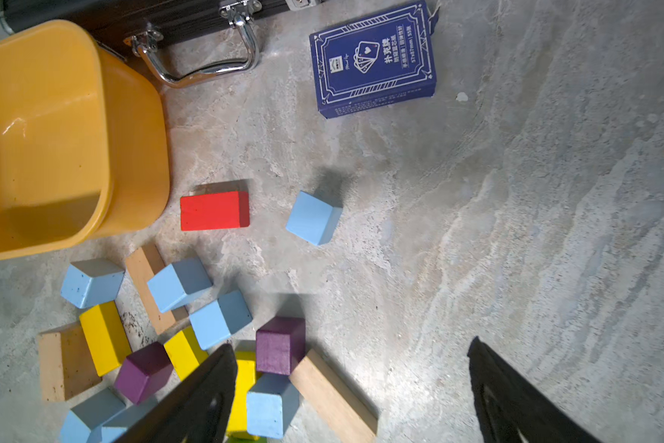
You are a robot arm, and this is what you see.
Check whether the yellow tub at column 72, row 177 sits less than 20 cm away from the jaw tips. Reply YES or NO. NO.
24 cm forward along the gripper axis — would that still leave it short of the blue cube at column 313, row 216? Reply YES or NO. NO.
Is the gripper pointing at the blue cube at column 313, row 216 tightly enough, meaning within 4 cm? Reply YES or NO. YES.
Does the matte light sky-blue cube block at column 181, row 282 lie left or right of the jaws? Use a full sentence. To center on the matte light sky-blue cube block at column 181, row 282, the arm must translate left.
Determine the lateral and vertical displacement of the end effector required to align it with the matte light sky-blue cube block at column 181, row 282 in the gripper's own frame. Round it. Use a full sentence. Aligning the claw with the matte light sky-blue cube block at column 181, row 282 in the gripper frame takes 0.14 m to the left and 0.05 m down.
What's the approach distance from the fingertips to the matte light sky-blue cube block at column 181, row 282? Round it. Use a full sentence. Projected onto the approach axis, the distance from the fingertips to the matte light sky-blue cube block at column 181, row 282 comes to 0.10 m.
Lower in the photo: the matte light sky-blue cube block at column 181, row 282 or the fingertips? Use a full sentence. In the photo, the fingertips appear lower than the matte light sky-blue cube block at column 181, row 282.
